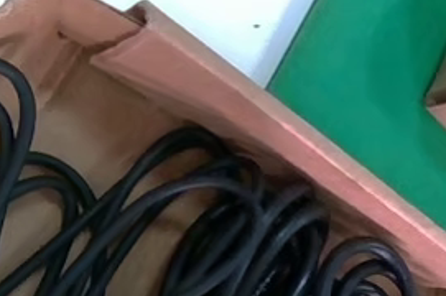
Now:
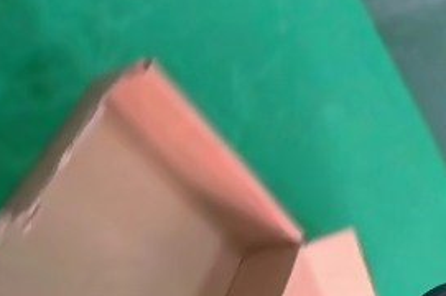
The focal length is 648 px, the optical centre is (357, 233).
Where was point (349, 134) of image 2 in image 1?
out of view
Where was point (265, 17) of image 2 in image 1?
out of view
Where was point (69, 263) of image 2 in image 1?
out of view
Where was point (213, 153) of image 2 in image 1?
out of view
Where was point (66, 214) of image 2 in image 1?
out of view
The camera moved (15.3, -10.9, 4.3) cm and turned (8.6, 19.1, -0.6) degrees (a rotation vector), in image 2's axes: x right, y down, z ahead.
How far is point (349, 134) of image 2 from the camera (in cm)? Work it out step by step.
Match in image 1: out of view, so can't triangulate
Depth by eye ≈ 66.7 cm
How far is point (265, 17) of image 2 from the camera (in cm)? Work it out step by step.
Match in image 1: out of view, so can't triangulate
Depth by eye ≈ 56.9 cm
